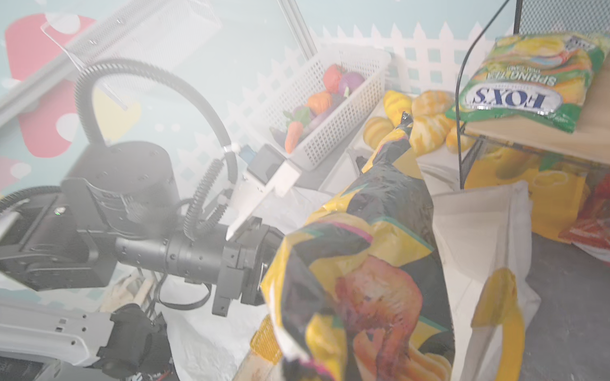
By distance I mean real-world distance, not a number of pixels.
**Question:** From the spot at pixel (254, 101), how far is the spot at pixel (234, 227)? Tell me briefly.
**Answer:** Around 63 cm, point to point.

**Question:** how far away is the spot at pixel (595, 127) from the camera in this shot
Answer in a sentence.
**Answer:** It's roughly 26 cm from the lens.

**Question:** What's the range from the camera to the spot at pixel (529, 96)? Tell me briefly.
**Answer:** 28 cm, roughly.

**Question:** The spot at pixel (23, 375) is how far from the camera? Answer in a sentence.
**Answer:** It's about 70 cm away.

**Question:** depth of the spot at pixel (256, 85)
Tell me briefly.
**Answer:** 81 cm from the camera.

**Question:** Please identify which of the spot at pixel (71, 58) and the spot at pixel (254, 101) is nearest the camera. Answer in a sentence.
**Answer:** That would be the spot at pixel (71, 58).

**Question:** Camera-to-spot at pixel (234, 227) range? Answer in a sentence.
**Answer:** The depth is 27 cm.

